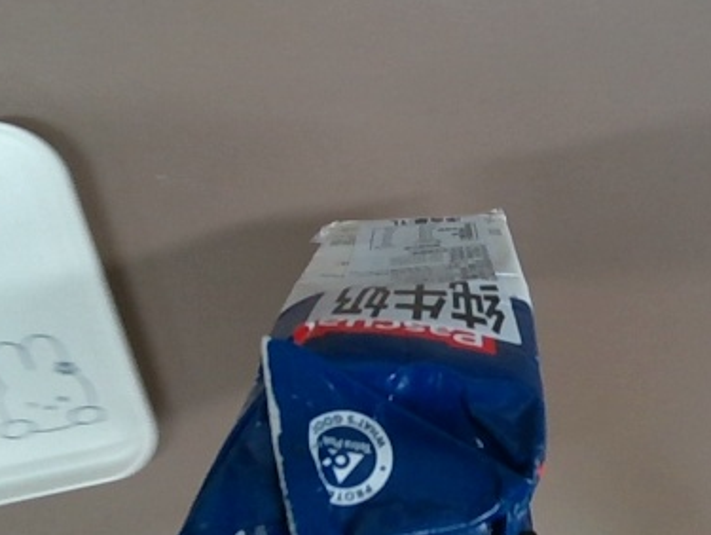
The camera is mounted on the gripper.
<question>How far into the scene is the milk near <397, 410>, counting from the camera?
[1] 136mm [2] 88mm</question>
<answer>[1] 136mm</answer>
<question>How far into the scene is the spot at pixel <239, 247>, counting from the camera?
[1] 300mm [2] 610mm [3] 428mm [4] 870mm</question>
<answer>[3] 428mm</answer>
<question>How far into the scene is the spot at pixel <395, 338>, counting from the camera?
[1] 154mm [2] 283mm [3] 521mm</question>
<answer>[1] 154mm</answer>
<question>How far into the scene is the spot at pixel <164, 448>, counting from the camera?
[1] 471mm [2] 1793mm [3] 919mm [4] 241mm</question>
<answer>[1] 471mm</answer>
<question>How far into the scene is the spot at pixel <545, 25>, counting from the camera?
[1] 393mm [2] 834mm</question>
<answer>[1] 393mm</answer>
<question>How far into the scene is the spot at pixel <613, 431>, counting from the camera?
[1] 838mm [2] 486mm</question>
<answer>[2] 486mm</answer>
